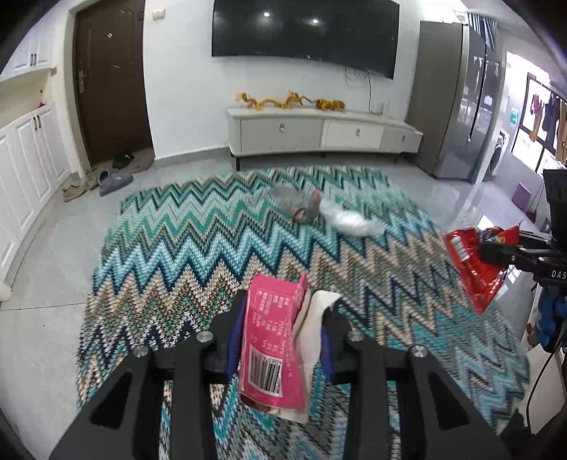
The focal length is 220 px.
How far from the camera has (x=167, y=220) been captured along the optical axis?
0.31 meters

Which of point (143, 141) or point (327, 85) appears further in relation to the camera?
point (143, 141)

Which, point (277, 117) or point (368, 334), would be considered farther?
point (277, 117)

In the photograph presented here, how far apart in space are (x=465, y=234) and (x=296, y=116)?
1405 millimetres

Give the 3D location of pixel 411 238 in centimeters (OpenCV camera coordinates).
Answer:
(21.7, 0.0, 31.3)

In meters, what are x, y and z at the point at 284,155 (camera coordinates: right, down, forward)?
(0.031, -0.665, 1.649)

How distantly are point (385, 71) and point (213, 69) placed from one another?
1.46 m

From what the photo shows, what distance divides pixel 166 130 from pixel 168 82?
0.38m

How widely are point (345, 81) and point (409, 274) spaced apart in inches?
73.01

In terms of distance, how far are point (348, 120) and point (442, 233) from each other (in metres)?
1.42

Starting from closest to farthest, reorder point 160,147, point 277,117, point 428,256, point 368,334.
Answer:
point 368,334
point 428,256
point 277,117
point 160,147

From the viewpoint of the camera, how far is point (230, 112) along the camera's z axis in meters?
1.22

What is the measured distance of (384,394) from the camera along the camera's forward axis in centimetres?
4.7

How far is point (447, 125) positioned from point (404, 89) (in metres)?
0.58

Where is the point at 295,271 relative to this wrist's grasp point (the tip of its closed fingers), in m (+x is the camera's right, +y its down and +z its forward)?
(0.018, 0.005, 0.128)

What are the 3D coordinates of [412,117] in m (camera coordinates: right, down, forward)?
(1.408, -1.289, 1.740)

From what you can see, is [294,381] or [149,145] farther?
[149,145]

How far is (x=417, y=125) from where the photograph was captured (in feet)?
5.66

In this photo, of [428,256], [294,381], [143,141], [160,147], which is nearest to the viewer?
[294,381]

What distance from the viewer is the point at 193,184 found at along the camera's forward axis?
390mm

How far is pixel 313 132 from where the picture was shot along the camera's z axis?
4.655 ft

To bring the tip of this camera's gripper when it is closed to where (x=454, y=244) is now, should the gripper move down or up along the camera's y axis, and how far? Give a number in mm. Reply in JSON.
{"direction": "up", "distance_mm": 29}

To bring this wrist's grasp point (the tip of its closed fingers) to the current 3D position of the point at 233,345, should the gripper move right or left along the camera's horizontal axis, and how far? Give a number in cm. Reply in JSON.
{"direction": "left", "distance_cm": 1.8}

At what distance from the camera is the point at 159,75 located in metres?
1.01

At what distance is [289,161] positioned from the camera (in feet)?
5.21

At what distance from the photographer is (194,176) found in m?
1.39

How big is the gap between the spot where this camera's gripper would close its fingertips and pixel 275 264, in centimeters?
13.4
